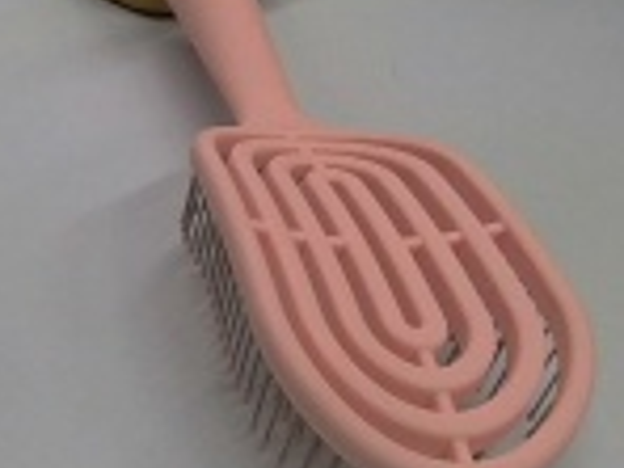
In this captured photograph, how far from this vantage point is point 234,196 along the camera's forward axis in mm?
204

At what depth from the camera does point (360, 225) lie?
0.221 metres

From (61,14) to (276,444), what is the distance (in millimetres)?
211

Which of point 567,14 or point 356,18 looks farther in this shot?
point 567,14

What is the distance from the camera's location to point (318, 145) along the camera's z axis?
0.822ft

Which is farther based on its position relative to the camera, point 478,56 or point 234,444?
point 478,56

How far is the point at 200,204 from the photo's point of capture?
21.1cm

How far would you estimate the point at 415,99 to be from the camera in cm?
34.5

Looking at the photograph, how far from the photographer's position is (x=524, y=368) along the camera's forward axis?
0.192 meters

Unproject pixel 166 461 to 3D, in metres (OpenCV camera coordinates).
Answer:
(-0.030, 0.048, 0.189)

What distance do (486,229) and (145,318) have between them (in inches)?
3.22

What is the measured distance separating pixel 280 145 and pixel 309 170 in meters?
0.012

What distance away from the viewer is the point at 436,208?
0.750 ft

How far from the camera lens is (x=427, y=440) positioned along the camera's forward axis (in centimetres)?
17.7

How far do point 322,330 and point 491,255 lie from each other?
49 mm

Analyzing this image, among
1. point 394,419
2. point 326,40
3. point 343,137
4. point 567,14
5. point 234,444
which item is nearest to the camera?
point 394,419

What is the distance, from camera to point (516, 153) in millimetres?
328

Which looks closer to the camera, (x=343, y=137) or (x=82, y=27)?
(x=343, y=137)

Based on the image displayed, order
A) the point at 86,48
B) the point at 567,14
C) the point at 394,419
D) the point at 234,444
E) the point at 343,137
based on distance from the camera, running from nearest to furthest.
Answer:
the point at 394,419 → the point at 234,444 → the point at 343,137 → the point at 86,48 → the point at 567,14

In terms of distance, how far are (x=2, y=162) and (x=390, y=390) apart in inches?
5.45

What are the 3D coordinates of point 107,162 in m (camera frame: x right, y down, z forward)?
(-0.062, -0.022, 0.270)

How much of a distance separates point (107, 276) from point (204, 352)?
0.034 metres

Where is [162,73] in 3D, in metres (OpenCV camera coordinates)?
(-0.053, -0.057, 0.321)
